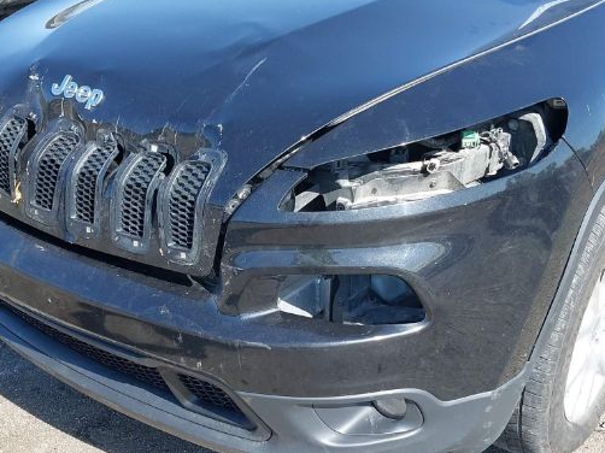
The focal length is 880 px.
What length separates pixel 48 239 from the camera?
7.75 feet

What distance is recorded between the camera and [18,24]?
2.94m

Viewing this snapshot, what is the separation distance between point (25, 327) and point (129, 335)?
0.62m

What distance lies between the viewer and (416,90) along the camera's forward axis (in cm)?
208

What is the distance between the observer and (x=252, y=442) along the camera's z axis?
2150 millimetres

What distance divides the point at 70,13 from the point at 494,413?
5.91 feet

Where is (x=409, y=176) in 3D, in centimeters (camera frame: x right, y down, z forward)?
(24, -11, 204)

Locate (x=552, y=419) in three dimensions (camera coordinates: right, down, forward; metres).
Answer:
(0.68, 0.53, 2.42)

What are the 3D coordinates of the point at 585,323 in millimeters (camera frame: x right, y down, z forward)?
(785, 271, 2496)

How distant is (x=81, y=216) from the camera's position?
2.22m

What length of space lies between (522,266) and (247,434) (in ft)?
2.54

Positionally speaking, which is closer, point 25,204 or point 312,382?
point 312,382

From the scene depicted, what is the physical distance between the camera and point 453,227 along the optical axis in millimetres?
1956

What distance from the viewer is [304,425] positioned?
2.07 meters

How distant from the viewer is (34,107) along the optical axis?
241 centimetres

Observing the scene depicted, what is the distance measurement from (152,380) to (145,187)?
0.52 m

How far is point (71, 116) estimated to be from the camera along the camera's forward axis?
2.33 m

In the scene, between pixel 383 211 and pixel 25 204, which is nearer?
pixel 383 211

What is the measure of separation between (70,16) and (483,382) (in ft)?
5.64

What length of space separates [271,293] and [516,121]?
72cm
